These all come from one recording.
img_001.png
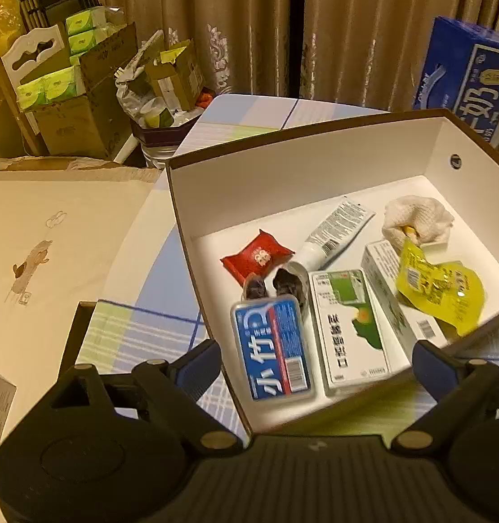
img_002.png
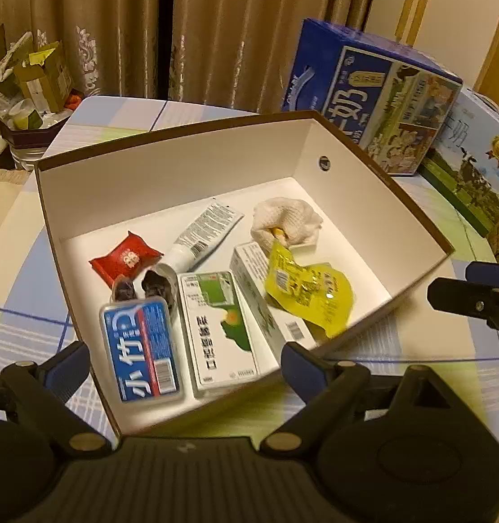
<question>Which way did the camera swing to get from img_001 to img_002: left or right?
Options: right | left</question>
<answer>right</answer>
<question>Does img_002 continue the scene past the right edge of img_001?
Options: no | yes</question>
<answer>yes</answer>
